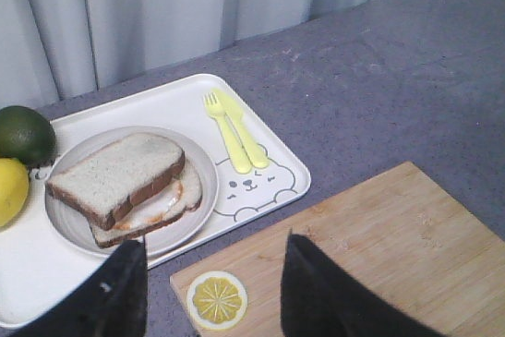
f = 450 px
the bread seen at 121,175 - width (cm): 14
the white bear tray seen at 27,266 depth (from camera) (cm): 47
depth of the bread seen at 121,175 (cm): 49
